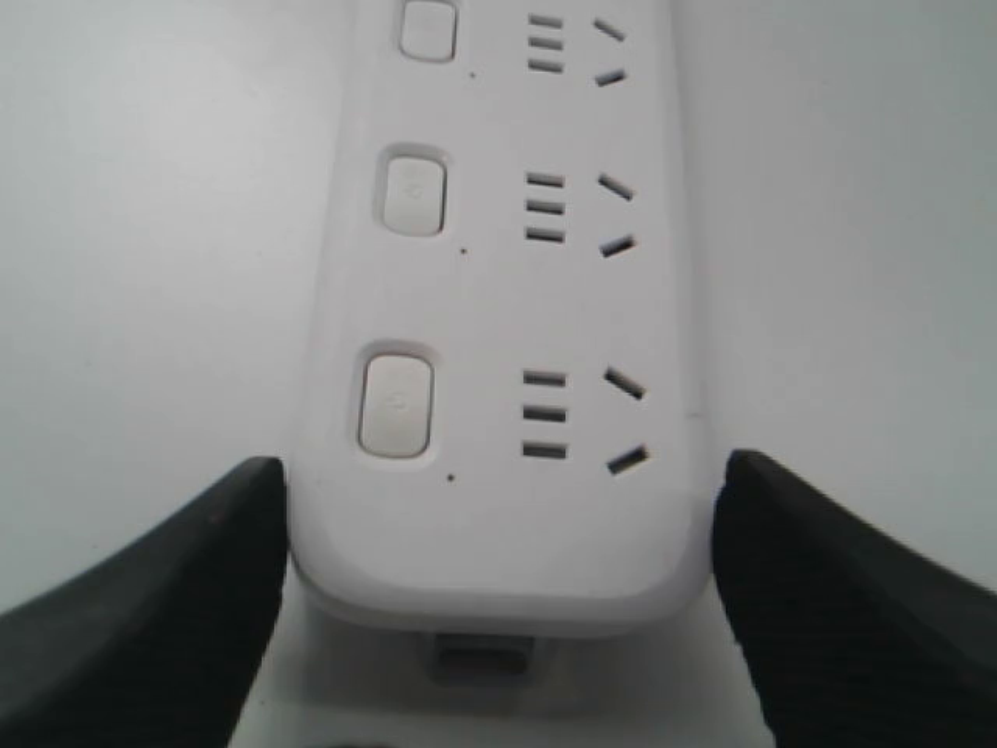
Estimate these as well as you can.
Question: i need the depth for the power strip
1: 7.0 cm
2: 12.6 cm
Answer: 2

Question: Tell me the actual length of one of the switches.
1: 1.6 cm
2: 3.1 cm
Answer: 1

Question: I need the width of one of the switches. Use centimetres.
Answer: 1.0 cm

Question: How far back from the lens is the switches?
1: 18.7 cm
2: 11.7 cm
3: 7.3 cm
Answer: 2

